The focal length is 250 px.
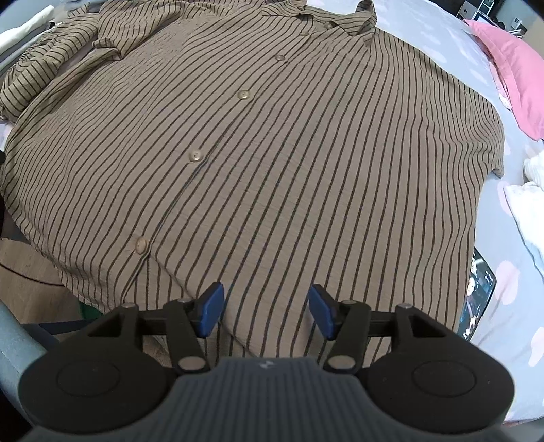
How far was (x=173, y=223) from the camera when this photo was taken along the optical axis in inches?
7.63

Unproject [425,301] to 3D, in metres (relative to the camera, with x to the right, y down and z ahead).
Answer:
(0.123, 0.057, 0.177)

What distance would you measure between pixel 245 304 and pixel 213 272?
0.03m

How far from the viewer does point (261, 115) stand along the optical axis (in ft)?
0.76

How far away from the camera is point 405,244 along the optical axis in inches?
7.49

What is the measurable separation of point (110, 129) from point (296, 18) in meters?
0.34

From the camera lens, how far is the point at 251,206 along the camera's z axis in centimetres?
19.9

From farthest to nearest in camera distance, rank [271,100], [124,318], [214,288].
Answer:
[271,100]
[214,288]
[124,318]

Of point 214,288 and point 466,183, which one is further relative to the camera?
point 466,183

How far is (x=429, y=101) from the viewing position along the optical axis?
0.26m

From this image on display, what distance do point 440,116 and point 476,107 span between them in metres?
0.12

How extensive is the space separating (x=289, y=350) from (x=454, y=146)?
11.23 inches

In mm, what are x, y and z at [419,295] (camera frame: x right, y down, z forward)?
(118, 51, 178)

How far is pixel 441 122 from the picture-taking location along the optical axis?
0.824 ft

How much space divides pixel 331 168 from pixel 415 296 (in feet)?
0.42

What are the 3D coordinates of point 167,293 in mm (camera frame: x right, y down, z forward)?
(-82, 46, 178)

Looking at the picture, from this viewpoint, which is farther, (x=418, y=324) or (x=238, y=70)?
(x=238, y=70)

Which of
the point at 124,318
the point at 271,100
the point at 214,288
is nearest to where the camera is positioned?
the point at 124,318

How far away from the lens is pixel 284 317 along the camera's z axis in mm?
172

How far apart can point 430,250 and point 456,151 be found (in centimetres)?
14.5

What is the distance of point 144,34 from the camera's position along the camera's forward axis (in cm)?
29.5

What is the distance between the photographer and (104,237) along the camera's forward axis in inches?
7.48

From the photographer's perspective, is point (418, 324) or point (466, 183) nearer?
point (418, 324)
